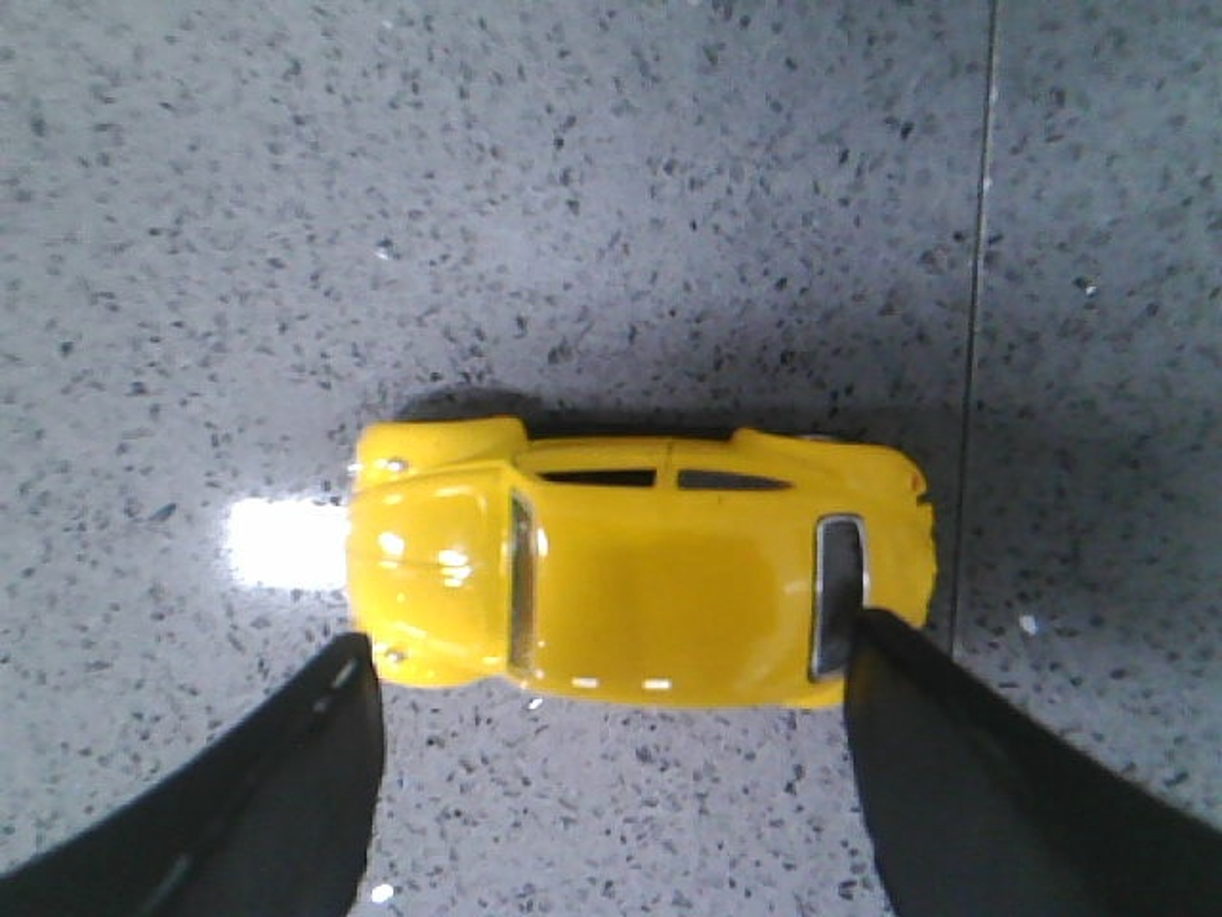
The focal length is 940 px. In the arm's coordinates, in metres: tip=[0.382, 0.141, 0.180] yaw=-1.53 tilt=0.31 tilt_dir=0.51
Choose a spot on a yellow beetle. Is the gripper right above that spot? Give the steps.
Yellow beetle: pixel (604, 568)
Where the gripper would land: (657, 617)
Error right in the picture: about -0.009 m
Error up in the picture: about 0.008 m
Picture right, in the arm's axes = (cos(yaw), sin(yaw)) = (cos(-1.53), sin(-1.53)) = (0.041, -0.999)
Picture up, in the arm's axes = (-sin(yaw), cos(yaw)) = (0.999, 0.041)
Move = error right * picture right + error up * picture up = -0.009 * (0.041, -0.999) + 0.008 * (0.999, 0.041) = (0.008, 0.009) m
New position = tip + move = (0.382, 0.141) + (0.008, 0.009) = (0.390, 0.150) m
Length of the move = sqrt(0.008^2 + 0.009^2) = 0.012 m
Lined up (within 0.02 m)? 0.012 < 0.02, so yes
